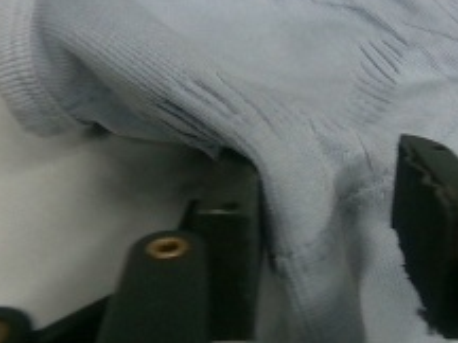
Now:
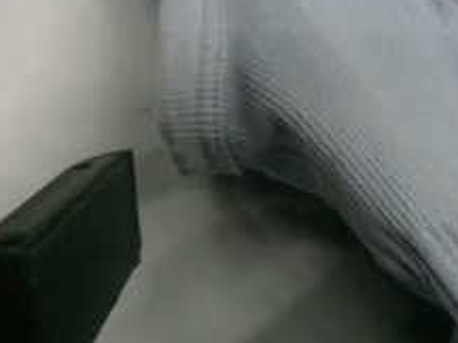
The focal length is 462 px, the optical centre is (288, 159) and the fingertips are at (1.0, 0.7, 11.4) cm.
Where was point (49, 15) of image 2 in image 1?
out of view
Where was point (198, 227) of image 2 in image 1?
[73, 190]
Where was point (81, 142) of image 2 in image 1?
out of view
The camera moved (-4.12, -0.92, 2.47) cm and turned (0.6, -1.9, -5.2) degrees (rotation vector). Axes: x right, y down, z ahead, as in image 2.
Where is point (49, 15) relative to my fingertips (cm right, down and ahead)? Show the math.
In image 1: out of view, so can't triangulate
Estimated depth ~ 13.9 cm
Right of the camera = (x - centre x) * depth / focal length = (49 - 288) * 13.9 / 462 = -7.2 cm
Down from the camera = (y - centre y) * depth / focal length = (15 - 159) * 13.9 / 462 = -4.3 cm
From the fingertips = (right, down, depth) - fingertips = (-7.2, -4.3, 13.9) - (1.0, 0.7, 11.4) = (-8.2, -5.0, 2.5) cm
Between the fingers? no
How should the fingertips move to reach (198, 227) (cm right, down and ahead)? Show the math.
In image 1: (73, 190)
Lens distortion: small
Corrected for the turn = (73, 190) rotated by (-0.6, 1.9, 5.2) degrees = (89, 176)
Shift in x = 89 - 198 = -109 px
Pixels from centre = 89 - 288 = -199 px
Depth = (focal length * move right - pixels from centre * move ahead) / shift = (462 * (-4.12) - (-199) * 2.47) / (-109) = (-1903.44 - (-491.53)) / (-109) = -1411.91 / (-109) = 13.0 cm
Right of the camera = (x - centre x) * depth / focal length = (198 - 288) * 13.0 / 462 = -2.5 cm
Down from the camera = (y - centre y) * depth / focal length = (227 - 159) * 13.0 / 462 = 1.9 cm
From the fingertips = (right, down, depth) - fingertips = (-2.5, 1.9, 13.0) - (1.0, 0.7, 11.4) = (-3.5, 1.2, 1.6) cm
Between the fingers? maybe
